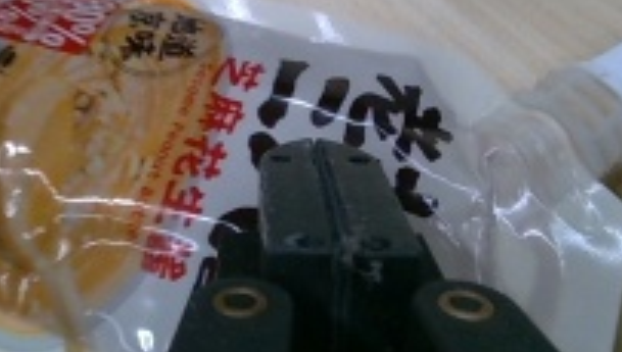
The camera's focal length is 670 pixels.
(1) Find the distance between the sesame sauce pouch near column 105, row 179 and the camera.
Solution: 12.1 centimeters.
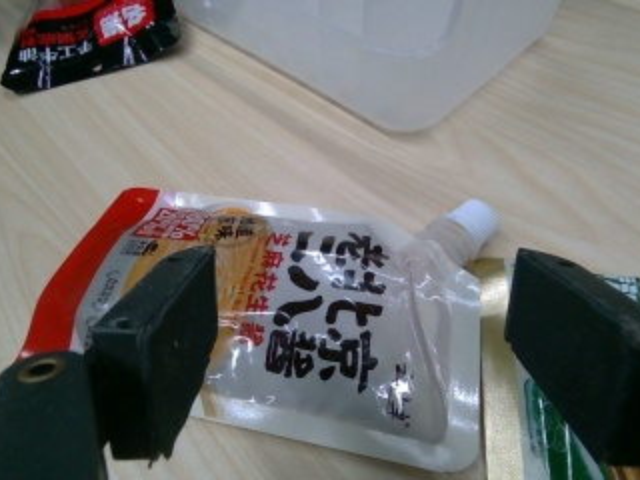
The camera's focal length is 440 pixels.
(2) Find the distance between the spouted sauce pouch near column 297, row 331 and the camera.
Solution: 14.5 centimeters.
